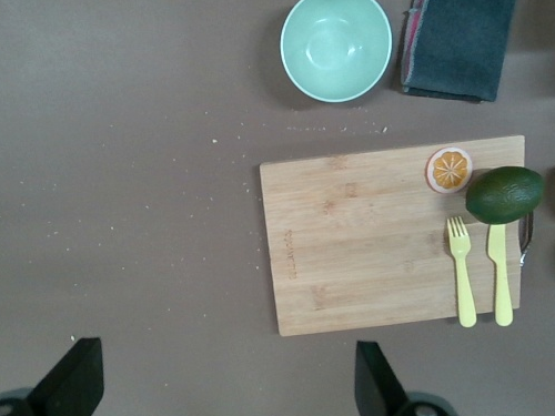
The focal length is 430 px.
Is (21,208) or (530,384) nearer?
(21,208)

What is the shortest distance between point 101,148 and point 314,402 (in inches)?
18.15

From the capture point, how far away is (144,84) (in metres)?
0.507

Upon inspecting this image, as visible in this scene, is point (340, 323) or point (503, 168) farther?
point (340, 323)

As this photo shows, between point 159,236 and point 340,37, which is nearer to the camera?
point 340,37

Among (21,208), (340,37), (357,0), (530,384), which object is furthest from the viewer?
(530,384)

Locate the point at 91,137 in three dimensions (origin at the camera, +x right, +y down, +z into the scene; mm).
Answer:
(-230, -88, 520)

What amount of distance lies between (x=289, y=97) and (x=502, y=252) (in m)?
0.340

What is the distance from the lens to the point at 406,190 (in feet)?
1.777

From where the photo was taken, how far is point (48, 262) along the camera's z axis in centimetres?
55.8

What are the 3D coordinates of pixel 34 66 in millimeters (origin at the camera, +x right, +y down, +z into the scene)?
(-291, -170, 495)

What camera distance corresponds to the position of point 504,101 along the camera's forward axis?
0.533 meters

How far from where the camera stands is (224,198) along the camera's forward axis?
548 mm

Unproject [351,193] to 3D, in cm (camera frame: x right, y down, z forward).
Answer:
(9.2, -1.8, 54.0)

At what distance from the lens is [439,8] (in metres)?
0.488

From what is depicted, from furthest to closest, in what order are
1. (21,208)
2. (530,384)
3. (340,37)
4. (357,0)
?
(530,384), (21,208), (340,37), (357,0)

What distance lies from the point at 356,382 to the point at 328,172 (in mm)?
399

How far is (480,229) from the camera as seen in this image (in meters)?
0.559

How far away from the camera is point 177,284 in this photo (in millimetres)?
575

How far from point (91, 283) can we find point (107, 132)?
8.05 inches

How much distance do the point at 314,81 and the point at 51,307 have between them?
45.7 centimetres

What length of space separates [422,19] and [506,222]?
10.03 inches

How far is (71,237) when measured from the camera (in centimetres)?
55.1
